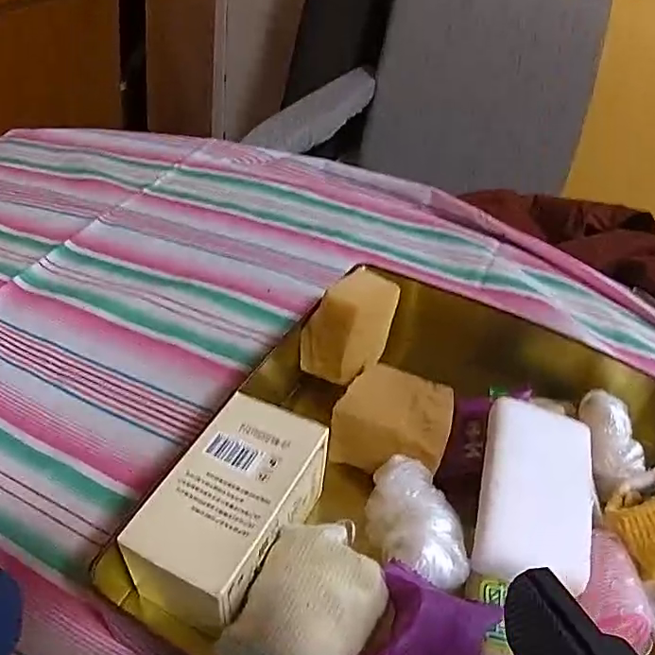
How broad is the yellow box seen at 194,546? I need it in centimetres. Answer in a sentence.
In reality, the yellow box seen at 194,546 is 5.2 centimetres wide.

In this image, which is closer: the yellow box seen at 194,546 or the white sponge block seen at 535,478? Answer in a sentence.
When the yellow box seen at 194,546 and the white sponge block seen at 535,478 are compared by distance to the camera, the closer is the yellow box.

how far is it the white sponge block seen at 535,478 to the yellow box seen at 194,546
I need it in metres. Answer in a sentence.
The actual distance between the white sponge block seen at 535,478 and the yellow box seen at 194,546 is close to 0.162 metres.

